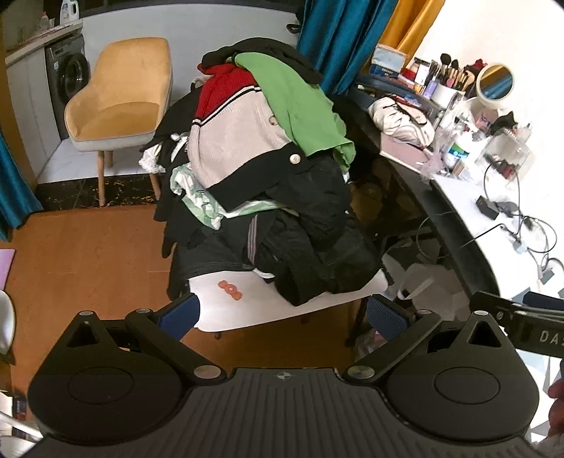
- Tell me the distance between the camera and the surface at 266,54. Answer in cm.
- 56.9 cm
- checking depth order, the yellow chair at 120,102 or the surface at 206,252 nearer the camera?
- The surface at 206,252
- How far off is the surface at 286,10 from whoever took this picture (cm)?
- 158.7 cm
- Estimate the camera's range to the surface at 140,228. Answer in cm.
- 114.9 cm
